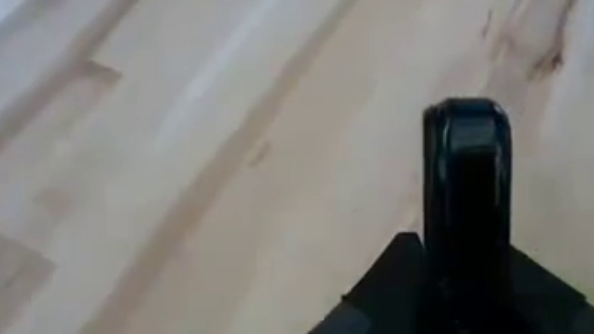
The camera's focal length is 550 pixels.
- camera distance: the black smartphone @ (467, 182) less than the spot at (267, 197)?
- Yes
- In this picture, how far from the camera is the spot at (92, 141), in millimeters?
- 348mm
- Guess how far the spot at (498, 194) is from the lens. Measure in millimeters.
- 74mm
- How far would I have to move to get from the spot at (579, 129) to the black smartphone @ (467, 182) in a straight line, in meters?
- 0.292m
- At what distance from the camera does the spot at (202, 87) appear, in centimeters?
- 36.7cm
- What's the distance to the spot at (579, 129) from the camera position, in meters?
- 0.322m
